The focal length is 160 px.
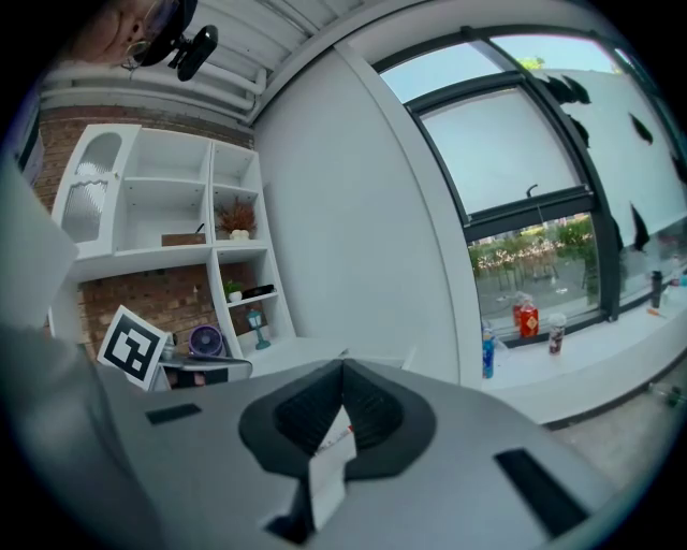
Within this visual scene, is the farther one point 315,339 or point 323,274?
point 323,274

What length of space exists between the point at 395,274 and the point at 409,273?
5.5 centimetres

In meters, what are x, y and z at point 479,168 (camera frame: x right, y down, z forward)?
(0.661, -0.543, 0.571)

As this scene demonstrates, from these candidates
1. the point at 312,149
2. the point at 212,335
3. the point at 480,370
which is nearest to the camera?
the point at 480,370

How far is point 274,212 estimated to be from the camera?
3.030ft

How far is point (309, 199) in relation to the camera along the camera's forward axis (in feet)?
2.559

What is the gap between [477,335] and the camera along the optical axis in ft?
1.567

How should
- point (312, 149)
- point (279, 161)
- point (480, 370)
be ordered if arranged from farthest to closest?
1. point (279, 161)
2. point (312, 149)
3. point (480, 370)

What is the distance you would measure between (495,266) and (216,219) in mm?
1478

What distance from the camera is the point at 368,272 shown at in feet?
2.208

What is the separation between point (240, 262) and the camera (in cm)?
84.8

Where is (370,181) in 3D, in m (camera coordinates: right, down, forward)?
(0.106, -0.406, 0.616)

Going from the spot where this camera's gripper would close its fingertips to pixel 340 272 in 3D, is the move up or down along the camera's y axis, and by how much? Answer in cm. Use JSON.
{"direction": "up", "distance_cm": 7.7}

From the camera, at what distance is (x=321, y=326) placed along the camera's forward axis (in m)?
0.836

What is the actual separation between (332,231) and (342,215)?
9.0 centimetres

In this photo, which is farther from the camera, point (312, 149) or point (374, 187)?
point (312, 149)

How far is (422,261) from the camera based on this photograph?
565 mm

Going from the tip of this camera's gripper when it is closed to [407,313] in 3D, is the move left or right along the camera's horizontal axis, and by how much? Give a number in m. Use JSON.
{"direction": "right", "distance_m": 0.253}

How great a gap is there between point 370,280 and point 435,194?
1.362 ft

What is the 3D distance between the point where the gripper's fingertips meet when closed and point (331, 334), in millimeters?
747

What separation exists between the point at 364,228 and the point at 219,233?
73.7cm

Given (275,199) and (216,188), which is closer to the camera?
(216,188)

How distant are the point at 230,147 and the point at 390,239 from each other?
1.018m

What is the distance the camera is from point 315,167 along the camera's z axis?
0.742 m

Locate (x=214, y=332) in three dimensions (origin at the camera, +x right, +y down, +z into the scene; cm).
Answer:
(-59.6, 24.9, 59.5)

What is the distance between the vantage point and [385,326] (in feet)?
2.176

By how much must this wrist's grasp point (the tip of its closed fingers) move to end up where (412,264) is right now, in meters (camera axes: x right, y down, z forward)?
(0.260, -0.102, 0.477)
